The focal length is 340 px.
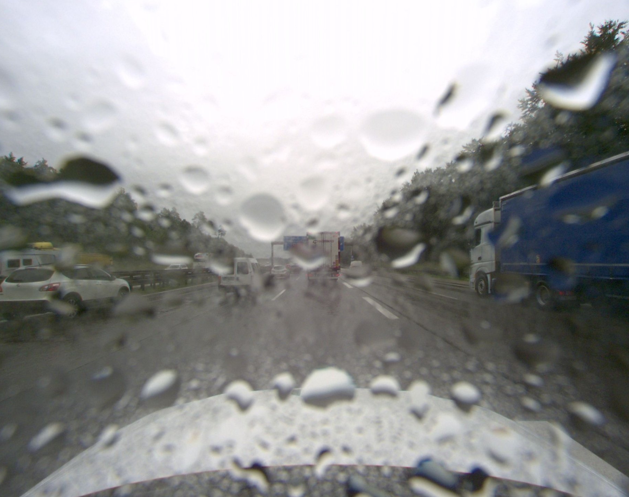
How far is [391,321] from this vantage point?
8.51 m

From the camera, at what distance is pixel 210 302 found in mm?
15410

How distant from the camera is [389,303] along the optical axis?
40.7 feet

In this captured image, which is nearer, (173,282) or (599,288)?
(599,288)

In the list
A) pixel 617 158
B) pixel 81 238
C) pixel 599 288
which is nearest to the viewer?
pixel 617 158

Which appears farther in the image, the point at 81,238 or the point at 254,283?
the point at 81,238

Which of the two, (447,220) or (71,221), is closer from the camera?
(447,220)

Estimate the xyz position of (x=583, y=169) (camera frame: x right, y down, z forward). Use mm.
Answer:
(6994, -2019, 8806)

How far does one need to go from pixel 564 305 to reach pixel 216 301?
512 inches

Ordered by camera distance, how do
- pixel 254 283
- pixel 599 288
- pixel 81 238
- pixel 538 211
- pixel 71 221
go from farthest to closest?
pixel 81 238
pixel 71 221
pixel 254 283
pixel 538 211
pixel 599 288

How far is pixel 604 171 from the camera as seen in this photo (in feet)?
26.9

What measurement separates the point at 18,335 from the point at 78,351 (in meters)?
1.64

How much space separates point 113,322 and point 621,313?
14.6 m

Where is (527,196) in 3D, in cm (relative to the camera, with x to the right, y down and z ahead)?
(708, -169, 1123)

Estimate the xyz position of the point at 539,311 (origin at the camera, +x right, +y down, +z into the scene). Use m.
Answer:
(6.84, 1.90, 10.15)

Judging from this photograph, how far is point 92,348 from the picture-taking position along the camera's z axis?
10.4m

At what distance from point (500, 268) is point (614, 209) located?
5229 millimetres

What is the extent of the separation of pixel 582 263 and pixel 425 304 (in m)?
4.66

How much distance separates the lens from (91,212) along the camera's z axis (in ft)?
253

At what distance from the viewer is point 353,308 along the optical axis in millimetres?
25308

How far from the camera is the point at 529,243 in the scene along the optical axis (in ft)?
36.2

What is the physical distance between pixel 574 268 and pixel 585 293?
743 mm

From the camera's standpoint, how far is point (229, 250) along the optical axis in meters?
15.7
